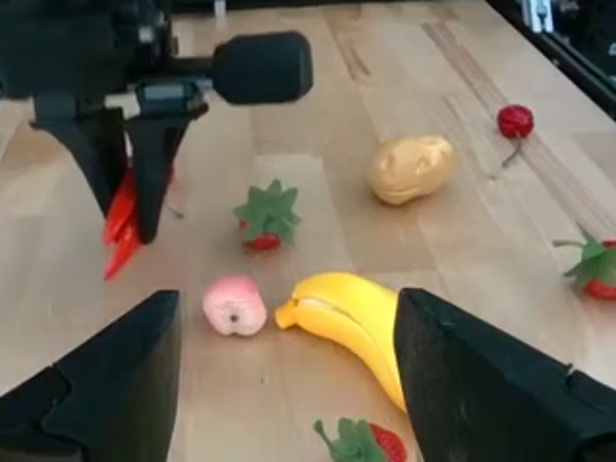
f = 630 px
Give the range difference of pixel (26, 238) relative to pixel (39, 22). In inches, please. 5.7 inches.
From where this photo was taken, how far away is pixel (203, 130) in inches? 19.0 inches.
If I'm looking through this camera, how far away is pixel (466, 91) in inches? 21.5 inches.
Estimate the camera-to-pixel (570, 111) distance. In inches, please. 20.7 inches.
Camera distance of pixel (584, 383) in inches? 3.0 inches.
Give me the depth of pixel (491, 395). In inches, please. 3.1 inches.
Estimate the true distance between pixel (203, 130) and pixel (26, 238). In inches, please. 6.6 inches.
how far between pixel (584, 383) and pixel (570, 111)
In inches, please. 19.5 inches.
